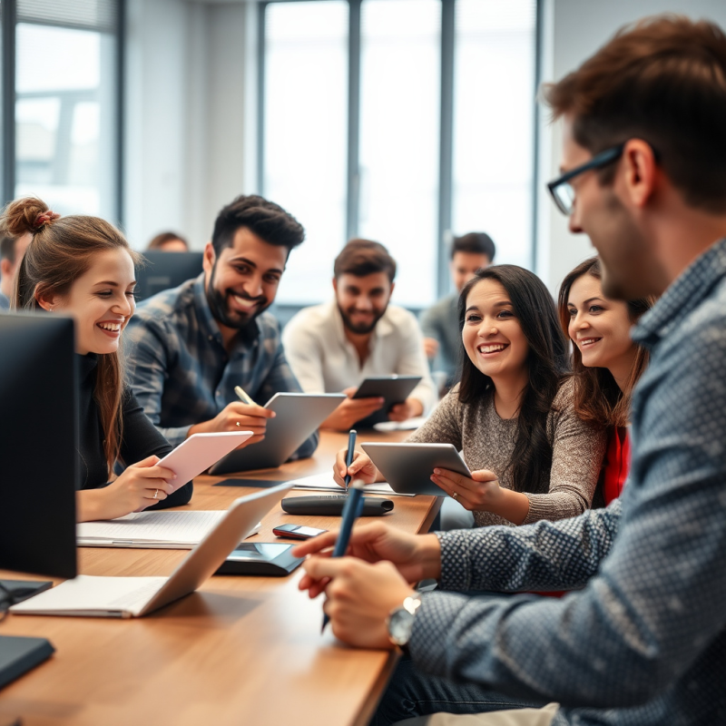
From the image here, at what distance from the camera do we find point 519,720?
3.87ft

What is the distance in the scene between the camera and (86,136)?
5.38 m

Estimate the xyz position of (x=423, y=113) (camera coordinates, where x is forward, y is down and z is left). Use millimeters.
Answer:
(5891, -1741, -422)

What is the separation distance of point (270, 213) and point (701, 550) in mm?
1985

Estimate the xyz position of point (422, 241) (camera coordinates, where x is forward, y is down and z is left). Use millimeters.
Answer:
(5957, -856, -420)

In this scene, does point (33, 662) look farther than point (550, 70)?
No

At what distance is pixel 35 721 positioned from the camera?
799 mm

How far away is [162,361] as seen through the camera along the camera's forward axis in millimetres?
2340

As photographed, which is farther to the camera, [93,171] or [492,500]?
[93,171]

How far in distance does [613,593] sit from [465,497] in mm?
884

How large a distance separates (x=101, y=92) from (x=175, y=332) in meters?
3.69

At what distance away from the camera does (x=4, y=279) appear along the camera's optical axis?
3404 mm

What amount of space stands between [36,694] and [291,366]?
98.8 inches

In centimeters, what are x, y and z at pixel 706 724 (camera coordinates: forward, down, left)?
(81, 35, -33)

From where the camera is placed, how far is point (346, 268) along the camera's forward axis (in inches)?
135

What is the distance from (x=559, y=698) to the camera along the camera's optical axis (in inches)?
30.5

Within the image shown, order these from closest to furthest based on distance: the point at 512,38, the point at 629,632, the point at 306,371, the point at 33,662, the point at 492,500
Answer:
1. the point at 629,632
2. the point at 33,662
3. the point at 492,500
4. the point at 306,371
5. the point at 512,38

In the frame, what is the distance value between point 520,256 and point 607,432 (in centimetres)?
409

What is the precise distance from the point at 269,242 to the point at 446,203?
3.52m

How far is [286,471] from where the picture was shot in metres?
2.12

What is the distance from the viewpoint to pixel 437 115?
5.86 metres

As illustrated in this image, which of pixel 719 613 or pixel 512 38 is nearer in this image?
pixel 719 613

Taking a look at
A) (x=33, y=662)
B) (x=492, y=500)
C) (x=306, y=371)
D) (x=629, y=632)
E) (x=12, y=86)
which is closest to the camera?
(x=629, y=632)
